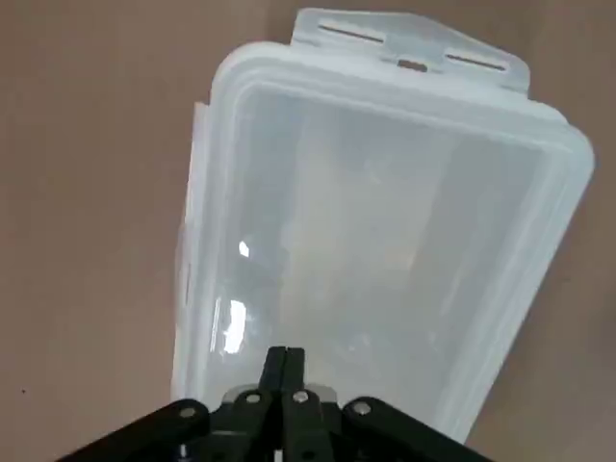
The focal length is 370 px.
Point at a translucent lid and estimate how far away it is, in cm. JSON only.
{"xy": [375, 241], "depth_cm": 28.6}
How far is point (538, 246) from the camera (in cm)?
16.4
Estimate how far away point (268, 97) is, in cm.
24.7
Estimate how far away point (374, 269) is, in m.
0.295
